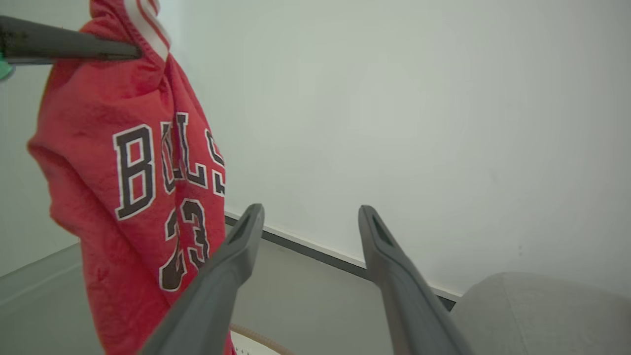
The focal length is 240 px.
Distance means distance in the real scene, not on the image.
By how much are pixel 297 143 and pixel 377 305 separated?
1.832 feet

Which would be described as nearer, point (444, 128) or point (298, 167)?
point (444, 128)

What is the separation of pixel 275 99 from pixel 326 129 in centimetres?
18.8

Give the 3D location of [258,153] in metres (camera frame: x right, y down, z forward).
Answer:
(-0.195, -0.150, 0.840)

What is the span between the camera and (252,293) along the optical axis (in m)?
0.728

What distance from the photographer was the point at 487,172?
0.576 m

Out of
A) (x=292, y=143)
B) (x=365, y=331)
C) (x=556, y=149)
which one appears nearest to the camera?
(x=556, y=149)

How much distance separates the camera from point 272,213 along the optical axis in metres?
0.907

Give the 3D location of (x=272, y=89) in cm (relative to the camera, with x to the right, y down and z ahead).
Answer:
(-12.8, -32.8, 73.7)

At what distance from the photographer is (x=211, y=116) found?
87.0 centimetres

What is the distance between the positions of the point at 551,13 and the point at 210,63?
0.899 m

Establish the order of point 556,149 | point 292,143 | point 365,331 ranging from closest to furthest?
point 556,149 < point 365,331 < point 292,143

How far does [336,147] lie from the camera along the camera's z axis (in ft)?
2.344

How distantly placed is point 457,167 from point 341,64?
0.400 meters

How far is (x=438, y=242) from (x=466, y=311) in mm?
280

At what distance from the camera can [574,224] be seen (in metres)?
0.532

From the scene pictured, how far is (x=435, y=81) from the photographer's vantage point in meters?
0.558

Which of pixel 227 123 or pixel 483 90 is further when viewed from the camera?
pixel 227 123

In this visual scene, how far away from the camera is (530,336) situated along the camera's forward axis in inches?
11.33

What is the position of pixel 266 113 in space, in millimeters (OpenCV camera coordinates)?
(-154, -267, 773)

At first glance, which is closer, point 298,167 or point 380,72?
point 380,72

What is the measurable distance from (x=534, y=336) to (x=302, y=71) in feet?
2.401

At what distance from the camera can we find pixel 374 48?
587 mm
